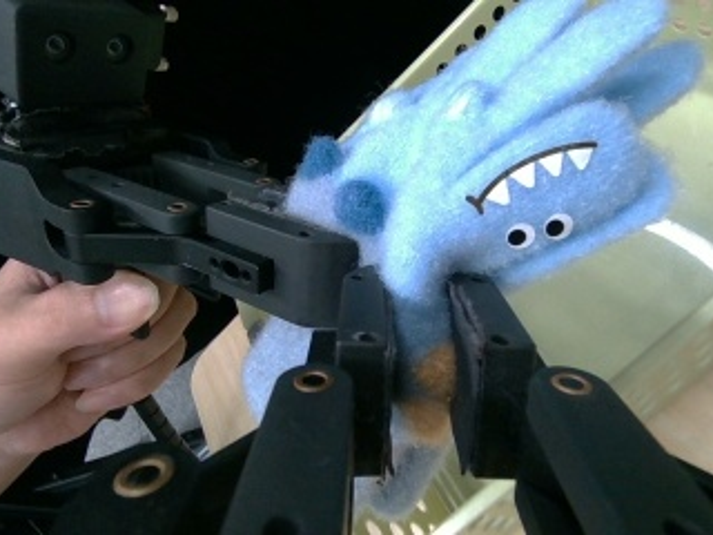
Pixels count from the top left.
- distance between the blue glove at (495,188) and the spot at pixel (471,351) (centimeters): 3
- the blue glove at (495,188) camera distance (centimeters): 8
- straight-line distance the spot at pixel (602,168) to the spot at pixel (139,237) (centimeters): 10
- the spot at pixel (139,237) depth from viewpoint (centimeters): 12
